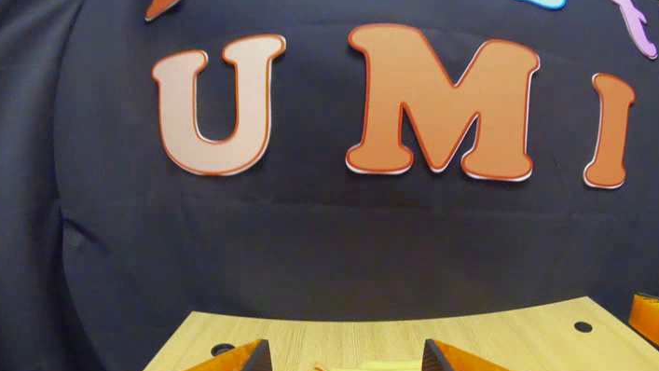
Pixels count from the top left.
Input: What's the range from the camera to point column 593, row 222? Use cm. Tell me briefly.
Output: It's about 51.0 centimetres away.
Input: Tell me how far into the scene point column 315, row 75 sits, measured from the camera. Use cm. Tell me briefly.
Output: It's about 50.2 centimetres away.
Input: Depth reading at point column 332, row 92? Use cm. Tell me briefly.
Output: Estimated at 51.1 centimetres.
Input: Kindly provide the distance between point column 332, row 92 and point column 198, row 58. Use cm. Tell me briefly.
Output: 27.6 centimetres
Input: From the camera, how far is point column 309, row 257? Use cm. Tell me briefly.
Output: Roughly 59.6 centimetres from the viewpoint.
Input: Estimate how far point column 185, row 44 lies from point column 168, row 44 in the physical scene. Use cm. Tell me briefly.
Output: Looks like 4.7 centimetres.
Input: What's the z-distance of point column 168, row 44 from the camera? Use cm. Tell me briefly.
Output: The camera is 49.0 centimetres from point column 168, row 44.
Input: Would point column 198, row 58 be more than 20 centimetres from the camera in this shot?
Output: yes
